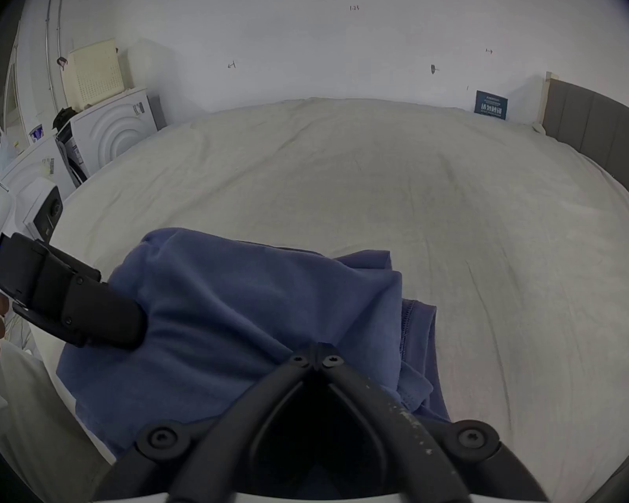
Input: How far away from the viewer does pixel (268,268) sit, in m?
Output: About 0.131 metres.
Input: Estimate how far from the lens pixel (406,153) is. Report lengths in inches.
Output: Estimated at 11.9 inches.
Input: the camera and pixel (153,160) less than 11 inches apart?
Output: no
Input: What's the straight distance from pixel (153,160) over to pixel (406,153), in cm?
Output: It's about 59.4 centimetres.
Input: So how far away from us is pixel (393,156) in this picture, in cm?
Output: 29.7 centimetres from the camera.
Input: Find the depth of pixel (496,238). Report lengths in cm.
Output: It's roughly 17.0 centimetres from the lens.
